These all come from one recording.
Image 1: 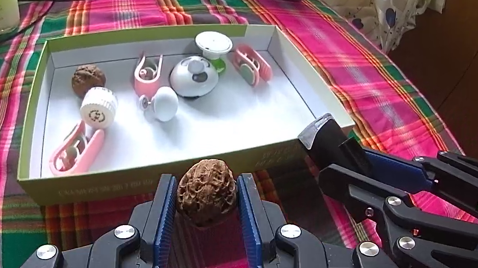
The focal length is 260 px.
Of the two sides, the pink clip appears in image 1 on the left.
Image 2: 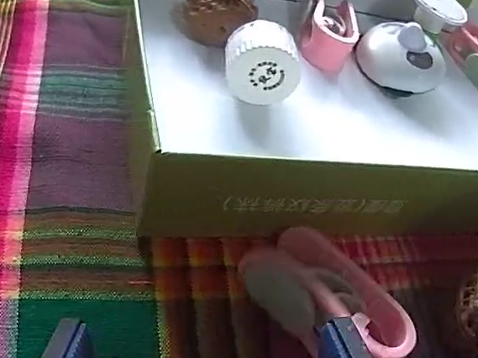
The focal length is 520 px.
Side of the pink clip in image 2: right.
